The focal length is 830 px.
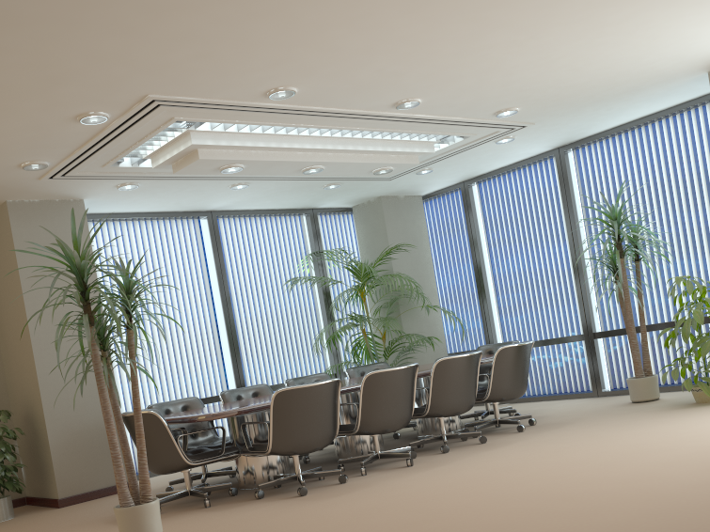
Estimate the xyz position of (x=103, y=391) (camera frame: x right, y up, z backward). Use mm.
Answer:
(-1368, -678, -4424)

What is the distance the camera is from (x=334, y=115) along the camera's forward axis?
7.21 metres

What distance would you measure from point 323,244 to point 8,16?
7.39 meters

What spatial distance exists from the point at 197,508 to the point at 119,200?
3.87 m

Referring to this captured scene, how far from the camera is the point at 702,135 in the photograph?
9.19 m

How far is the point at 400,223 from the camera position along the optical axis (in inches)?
455

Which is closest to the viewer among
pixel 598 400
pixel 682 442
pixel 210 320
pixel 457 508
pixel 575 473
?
pixel 457 508

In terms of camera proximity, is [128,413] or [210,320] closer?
[128,413]

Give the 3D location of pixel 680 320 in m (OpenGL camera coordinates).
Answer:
(3.05, -0.53, -7.92)

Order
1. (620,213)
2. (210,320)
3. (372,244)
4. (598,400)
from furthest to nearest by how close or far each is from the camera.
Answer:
1. (372,244)
2. (210,320)
3. (598,400)
4. (620,213)

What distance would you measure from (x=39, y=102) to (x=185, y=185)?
3.14 metres

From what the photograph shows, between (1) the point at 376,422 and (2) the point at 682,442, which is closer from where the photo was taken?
(2) the point at 682,442

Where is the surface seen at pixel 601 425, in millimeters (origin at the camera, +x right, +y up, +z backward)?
(2246, -1451, -7527)

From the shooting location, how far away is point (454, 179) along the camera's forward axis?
36.6 feet

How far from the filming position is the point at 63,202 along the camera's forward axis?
27.7 ft

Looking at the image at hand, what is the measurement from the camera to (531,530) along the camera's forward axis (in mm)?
4084

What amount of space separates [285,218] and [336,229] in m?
0.88

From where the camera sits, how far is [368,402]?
6785 millimetres

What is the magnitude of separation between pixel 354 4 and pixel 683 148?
5.49 m

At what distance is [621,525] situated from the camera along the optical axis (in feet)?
12.8

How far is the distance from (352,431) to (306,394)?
0.81 m

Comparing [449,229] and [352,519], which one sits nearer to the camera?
[352,519]

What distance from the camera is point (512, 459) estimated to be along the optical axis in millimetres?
6413
